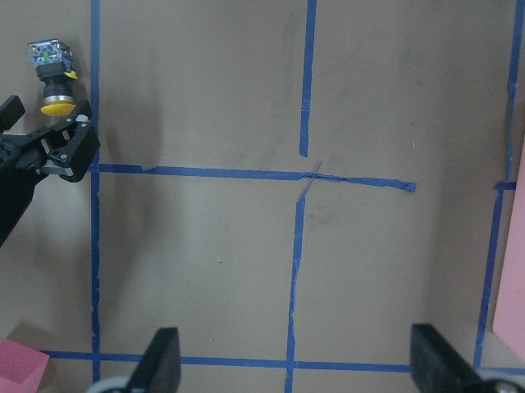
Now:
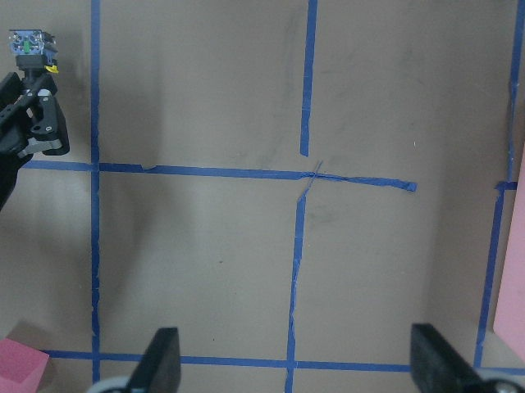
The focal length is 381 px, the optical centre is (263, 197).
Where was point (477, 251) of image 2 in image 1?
[476, 252]
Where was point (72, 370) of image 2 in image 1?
[72, 371]
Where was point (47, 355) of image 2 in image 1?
[47, 356]
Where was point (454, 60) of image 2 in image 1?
[452, 60]
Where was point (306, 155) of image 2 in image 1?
[305, 155]
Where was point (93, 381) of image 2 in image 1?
[93, 381]
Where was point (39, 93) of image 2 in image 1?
moved
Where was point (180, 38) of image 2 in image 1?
[180, 40]
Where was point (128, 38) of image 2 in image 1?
[127, 40]
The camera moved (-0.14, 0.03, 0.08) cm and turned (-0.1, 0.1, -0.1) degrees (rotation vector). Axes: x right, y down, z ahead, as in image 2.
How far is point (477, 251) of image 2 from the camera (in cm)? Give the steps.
In image 1: (476, 252)
Lens distortion: small
Without the rotation = (476, 252) rotated by (0.1, -0.1, 0.1) degrees = (475, 252)
Disparity in x = 475 - 477 = -2 px, too small to triangulate
Depth by eye ≈ 46.0 cm
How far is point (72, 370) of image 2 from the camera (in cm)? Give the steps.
In image 1: (72, 371)
Lens distortion: small
Without the rotation = (72, 371) rotated by (0.1, -0.1, 0.1) degrees = (71, 370)
Disparity in x = 71 - 72 = -1 px, too small to triangulate
Depth by eye ≈ 47.8 cm
